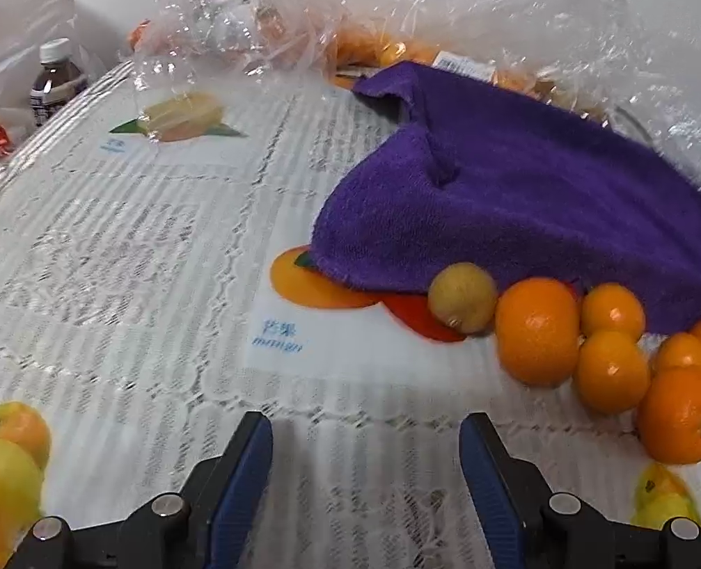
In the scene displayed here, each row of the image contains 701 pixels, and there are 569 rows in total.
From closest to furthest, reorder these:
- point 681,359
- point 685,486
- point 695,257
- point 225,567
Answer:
1. point 225,567
2. point 685,486
3. point 681,359
4. point 695,257

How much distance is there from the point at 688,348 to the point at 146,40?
1.196 ft

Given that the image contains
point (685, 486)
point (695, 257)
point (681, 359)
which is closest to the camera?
point (685, 486)

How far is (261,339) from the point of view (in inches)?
5.80

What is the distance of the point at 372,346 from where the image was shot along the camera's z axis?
0.505 ft

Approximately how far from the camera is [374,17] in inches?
15.07

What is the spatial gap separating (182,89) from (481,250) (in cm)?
20.7

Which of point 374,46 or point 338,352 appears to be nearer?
point 338,352

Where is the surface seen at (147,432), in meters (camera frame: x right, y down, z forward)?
(-0.063, 0.044, 0.116)

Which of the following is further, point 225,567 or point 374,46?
point 374,46

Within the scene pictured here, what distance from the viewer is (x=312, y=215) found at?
20.2 cm

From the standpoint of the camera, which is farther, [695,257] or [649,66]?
[649,66]

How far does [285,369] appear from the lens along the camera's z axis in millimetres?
141

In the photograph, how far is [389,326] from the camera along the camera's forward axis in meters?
0.16

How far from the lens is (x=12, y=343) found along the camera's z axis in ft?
0.41

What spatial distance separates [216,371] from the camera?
13.6 centimetres

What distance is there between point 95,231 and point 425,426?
0.538 feet

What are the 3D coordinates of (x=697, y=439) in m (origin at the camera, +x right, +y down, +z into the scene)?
(0.132, 0.057, 0.115)

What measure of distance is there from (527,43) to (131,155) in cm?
39.7

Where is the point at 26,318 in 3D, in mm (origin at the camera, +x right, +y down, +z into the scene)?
(-128, 11, 133)

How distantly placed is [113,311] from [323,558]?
11.4 centimetres

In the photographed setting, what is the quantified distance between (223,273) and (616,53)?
455mm

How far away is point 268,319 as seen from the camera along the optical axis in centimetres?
15.4
